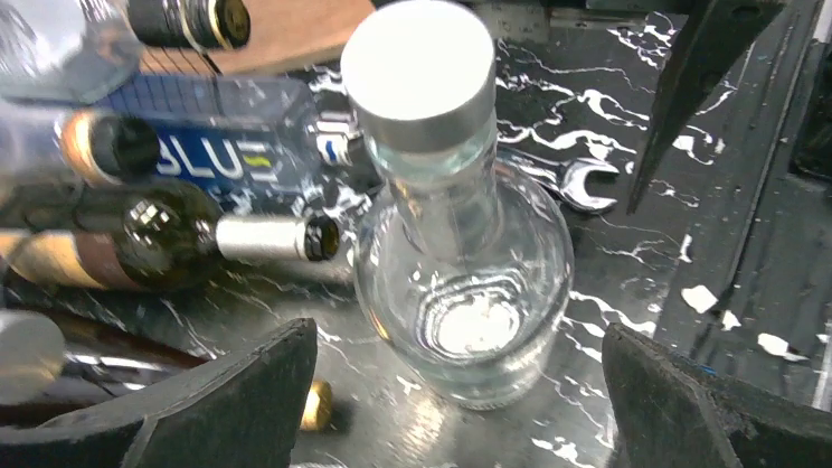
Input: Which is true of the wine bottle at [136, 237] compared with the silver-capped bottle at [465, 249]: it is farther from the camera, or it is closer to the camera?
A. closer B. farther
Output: B. farther
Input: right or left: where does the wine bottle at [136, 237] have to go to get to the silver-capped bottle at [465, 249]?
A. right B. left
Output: A. right
